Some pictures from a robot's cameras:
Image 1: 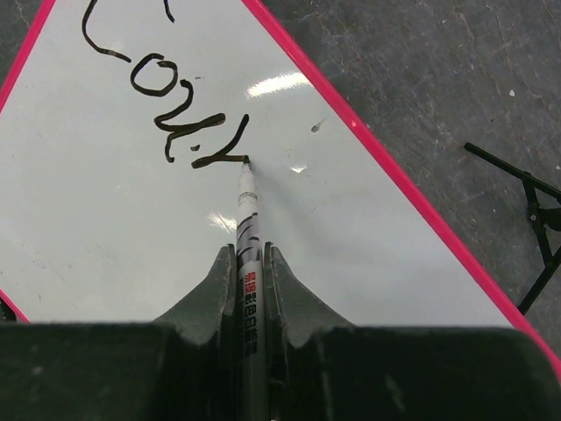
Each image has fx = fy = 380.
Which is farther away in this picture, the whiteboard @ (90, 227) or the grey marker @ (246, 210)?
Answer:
the whiteboard
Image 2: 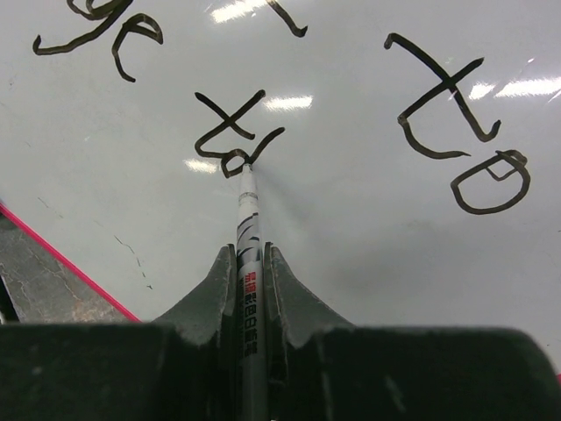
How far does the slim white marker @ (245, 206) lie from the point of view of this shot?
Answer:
6.1 inches
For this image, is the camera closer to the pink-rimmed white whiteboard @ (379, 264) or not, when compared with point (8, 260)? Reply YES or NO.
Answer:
YES
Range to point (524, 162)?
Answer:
6.4 inches
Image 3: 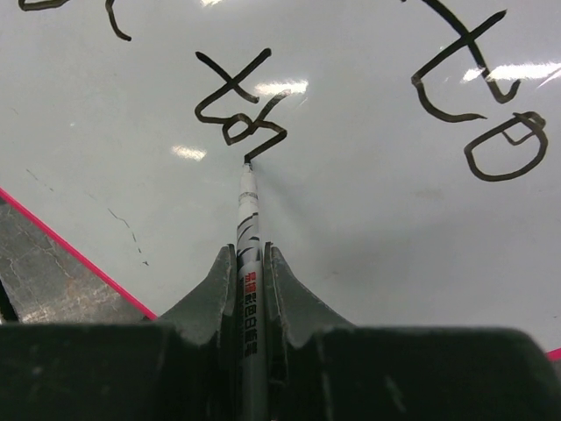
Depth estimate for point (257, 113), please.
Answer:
6.9 inches
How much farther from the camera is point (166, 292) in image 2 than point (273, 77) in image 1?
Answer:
2.9 inches
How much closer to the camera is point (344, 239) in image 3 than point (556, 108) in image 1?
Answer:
9.9 inches
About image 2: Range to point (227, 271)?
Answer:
4.3 inches
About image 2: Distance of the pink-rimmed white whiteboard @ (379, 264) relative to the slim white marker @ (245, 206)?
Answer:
3.3 inches
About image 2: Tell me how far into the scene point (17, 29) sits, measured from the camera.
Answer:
7.2 inches
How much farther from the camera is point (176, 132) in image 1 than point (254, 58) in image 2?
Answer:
1.1 inches
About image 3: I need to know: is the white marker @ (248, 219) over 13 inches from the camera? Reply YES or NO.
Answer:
NO
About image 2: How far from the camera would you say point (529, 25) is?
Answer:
5.6 inches
